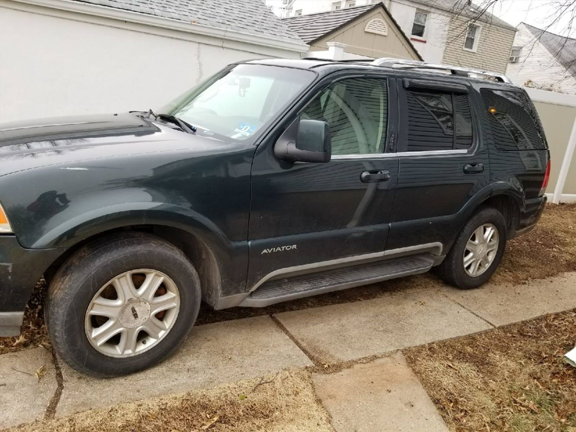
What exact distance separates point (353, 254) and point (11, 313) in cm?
232

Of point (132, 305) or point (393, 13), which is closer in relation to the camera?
point (132, 305)

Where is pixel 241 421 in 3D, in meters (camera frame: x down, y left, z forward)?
(1.12, 0.25, 2.57)

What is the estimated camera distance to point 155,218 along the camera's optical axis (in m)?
2.67

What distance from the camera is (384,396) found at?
2961 mm

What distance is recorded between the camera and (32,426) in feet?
7.76

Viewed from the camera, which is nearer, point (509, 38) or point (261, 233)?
point (261, 233)

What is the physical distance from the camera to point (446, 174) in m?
4.05

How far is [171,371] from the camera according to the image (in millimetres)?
2934

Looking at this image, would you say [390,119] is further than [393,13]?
No

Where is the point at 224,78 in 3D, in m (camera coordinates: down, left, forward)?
(-1.15, 0.53, 3.93)

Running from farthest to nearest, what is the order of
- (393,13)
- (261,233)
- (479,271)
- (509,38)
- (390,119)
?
(509,38) → (393,13) → (479,271) → (390,119) → (261,233)

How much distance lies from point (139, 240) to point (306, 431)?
1425 millimetres

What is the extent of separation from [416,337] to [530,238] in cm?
420

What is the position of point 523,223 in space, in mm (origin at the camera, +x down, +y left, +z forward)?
(83, -2470, 4930)

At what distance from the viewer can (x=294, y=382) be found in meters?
2.94

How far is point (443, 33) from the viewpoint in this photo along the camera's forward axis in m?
21.1

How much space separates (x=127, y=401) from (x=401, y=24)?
21.4 metres

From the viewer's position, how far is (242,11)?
9.34 metres

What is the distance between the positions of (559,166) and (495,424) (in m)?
8.19

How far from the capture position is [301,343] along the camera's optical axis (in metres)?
3.43

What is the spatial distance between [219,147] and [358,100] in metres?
1.25

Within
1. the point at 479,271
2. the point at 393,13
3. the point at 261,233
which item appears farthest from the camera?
the point at 393,13
